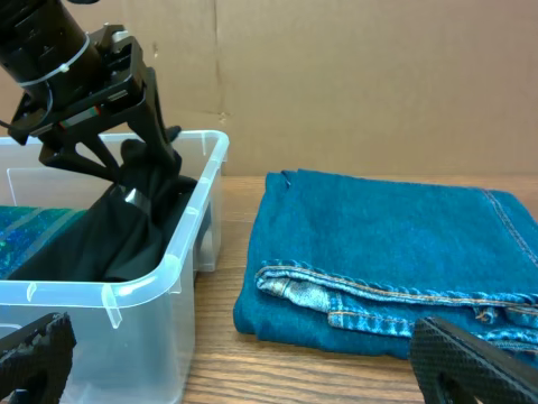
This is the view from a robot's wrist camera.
* **the cloth at <377, 254> from gripper fingertips:** 10.9in
